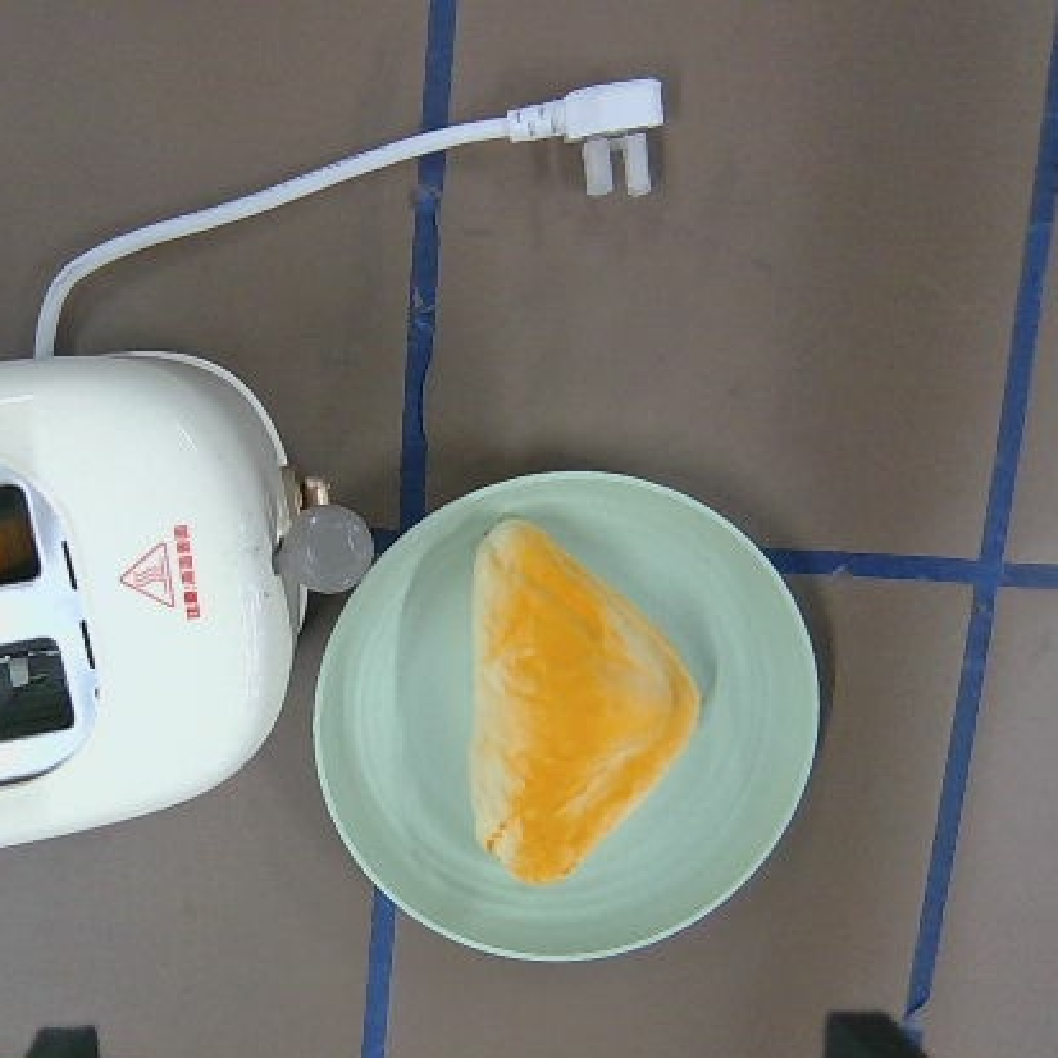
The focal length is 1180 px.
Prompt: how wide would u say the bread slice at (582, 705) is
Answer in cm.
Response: Somewhere near 8.6 cm.

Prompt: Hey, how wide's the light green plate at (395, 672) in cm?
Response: About 19.9 cm across.

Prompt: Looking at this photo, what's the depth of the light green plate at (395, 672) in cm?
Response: That's 47.6 cm.

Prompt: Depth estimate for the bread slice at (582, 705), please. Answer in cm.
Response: That's 43.7 cm.

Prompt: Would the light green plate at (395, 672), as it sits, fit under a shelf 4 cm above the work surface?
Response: yes

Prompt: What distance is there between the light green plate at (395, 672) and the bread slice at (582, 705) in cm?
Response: Close to 8.0 cm.

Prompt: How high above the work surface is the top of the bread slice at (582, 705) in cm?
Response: Its top is 4.9 cm up.

